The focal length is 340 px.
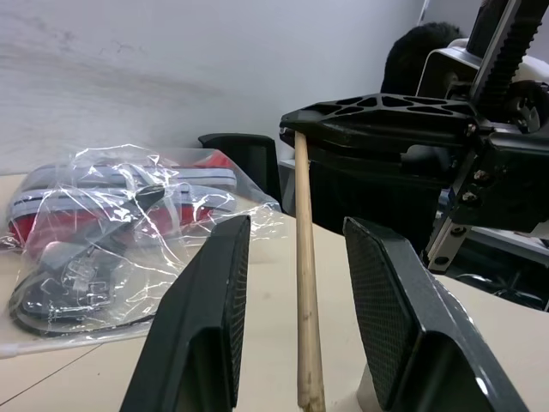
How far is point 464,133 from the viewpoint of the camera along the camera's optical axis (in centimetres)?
13.3

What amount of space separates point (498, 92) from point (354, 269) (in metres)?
0.104

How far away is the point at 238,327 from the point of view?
6.8 cm

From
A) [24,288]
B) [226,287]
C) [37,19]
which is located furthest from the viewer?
[37,19]

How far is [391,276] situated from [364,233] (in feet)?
0.070

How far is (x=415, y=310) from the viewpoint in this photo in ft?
0.199

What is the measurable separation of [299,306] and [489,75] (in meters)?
0.124

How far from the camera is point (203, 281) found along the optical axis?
0.068 meters

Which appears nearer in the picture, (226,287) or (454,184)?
(226,287)

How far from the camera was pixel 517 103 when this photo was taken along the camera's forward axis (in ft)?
0.455

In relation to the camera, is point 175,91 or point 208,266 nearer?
point 208,266

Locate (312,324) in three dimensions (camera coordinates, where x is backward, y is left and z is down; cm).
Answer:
(-7.7, -0.9, 2.7)

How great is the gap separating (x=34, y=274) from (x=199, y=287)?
0.310 m

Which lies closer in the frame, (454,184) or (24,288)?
(454,184)

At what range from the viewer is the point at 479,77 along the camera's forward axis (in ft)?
0.462

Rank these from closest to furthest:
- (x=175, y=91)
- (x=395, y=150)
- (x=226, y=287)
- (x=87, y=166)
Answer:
(x=226, y=287)
(x=395, y=150)
(x=87, y=166)
(x=175, y=91)

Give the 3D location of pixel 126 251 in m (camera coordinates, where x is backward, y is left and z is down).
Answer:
(-0.342, 0.149, 0.046)

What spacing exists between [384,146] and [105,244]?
298 mm

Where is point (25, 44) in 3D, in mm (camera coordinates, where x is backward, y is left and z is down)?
(-564, 419, -275)

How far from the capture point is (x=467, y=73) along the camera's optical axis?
0.159 m

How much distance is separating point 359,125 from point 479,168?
4.6 cm

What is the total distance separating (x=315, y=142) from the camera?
0.465ft

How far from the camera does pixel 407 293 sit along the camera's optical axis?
0.063 m
